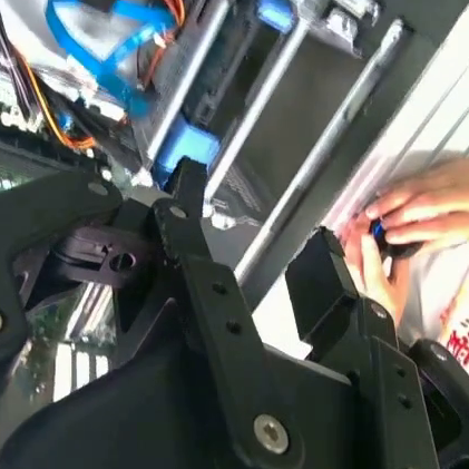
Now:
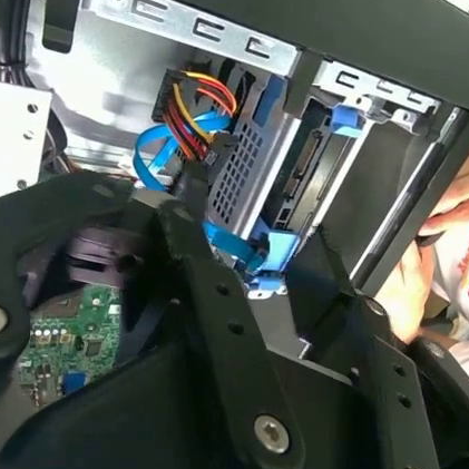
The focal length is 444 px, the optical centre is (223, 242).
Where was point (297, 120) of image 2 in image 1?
[226, 2]
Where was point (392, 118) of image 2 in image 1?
[330, 25]
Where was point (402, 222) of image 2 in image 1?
[336, 152]
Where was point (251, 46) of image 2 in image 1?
out of view
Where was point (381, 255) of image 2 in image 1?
[309, 191]
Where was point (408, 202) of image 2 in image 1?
[343, 130]
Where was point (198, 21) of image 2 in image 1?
out of view
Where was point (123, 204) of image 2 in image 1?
on the gripper
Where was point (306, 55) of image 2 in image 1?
out of view
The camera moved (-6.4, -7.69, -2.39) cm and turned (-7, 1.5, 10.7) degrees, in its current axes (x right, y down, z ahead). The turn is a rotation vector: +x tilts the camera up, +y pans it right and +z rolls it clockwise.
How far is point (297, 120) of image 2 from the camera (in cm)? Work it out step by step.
Same point in image 1: (226, 2)
Lens distortion: small
Without the rotation = (226, 2) rotated by (7, -1.5, -10.7) degrees = (161, -68)
Disparity in y = -68 - 120 = -188 px
Pixels from centre = -68 - 242 = -310 px
Depth = (focal length · move down - pixels from centre · move ahead) / disparity = (444 · (-7.69) - (-310) · (-2.39)) / (-188) = (-3414.36 - 740.9) / (-188) = -4155.26 / (-188) = 22.1 cm
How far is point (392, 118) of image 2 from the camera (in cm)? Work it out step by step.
Same point in image 1: (330, 25)
Lens distortion: small
Without the rotation = (330, 25) rotated by (7, -1.5, -10.7) degrees = (275, -62)
Disparity in y = -62 - 118 = -180 px
Pixels from centre = -62 - 242 = -304 px
Depth = (focal length · move down - pixels from centre · move ahead) / disparity = (444 · (-7.69) - (-304) · (-2.39)) / (-180) = (-3414.36 - 726.56) / (-180) = -4140.92 / (-180) = 23.0 cm
